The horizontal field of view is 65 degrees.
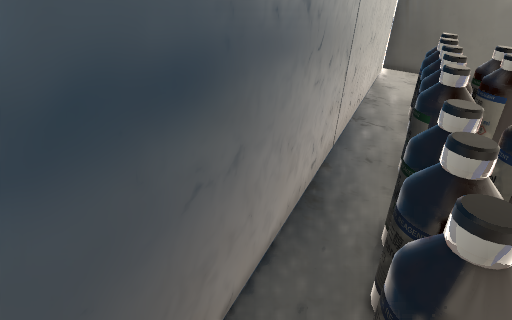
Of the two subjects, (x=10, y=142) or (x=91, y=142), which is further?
(x=91, y=142)

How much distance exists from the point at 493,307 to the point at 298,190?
33.1 centimetres

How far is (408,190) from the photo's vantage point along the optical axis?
0.306 m

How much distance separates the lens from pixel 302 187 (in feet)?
1.755

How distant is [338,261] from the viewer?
41.6 centimetres

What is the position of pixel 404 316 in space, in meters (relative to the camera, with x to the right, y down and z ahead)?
(0.079, 0.083, 0.211)

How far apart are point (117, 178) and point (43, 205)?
3.5 centimetres

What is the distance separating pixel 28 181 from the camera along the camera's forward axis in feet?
0.398

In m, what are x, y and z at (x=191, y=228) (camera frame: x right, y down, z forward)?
(-0.039, 0.041, 0.239)

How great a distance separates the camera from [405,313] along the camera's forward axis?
0.210 meters

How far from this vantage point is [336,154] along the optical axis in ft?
2.163

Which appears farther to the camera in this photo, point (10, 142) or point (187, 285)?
point (187, 285)

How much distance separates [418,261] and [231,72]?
0.492 ft

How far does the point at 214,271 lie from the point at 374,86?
0.913 m

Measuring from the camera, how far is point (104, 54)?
0.453 ft

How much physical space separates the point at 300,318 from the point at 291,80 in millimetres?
209

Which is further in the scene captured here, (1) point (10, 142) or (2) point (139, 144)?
(2) point (139, 144)

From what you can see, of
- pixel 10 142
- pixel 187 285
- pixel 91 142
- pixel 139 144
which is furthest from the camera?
pixel 187 285

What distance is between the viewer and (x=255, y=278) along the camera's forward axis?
0.382 meters

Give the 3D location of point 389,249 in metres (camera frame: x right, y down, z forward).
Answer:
(0.110, 0.074, 0.328)

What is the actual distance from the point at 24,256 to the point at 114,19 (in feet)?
0.276

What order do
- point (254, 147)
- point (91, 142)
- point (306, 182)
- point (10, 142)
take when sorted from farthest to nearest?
point (306, 182), point (254, 147), point (91, 142), point (10, 142)

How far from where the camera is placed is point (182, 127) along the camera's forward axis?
0.200 meters
